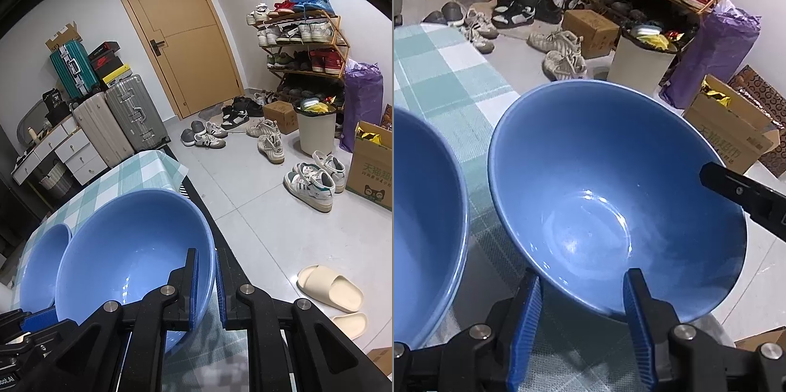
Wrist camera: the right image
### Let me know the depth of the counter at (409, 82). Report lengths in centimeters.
35.1cm

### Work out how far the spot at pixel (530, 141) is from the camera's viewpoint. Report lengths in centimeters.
19.8cm

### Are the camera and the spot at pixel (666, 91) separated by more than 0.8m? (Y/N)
Y

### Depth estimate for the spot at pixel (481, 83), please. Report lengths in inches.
15.4in

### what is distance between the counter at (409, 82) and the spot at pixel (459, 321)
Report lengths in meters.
0.348m

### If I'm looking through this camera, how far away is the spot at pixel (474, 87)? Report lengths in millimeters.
381mm

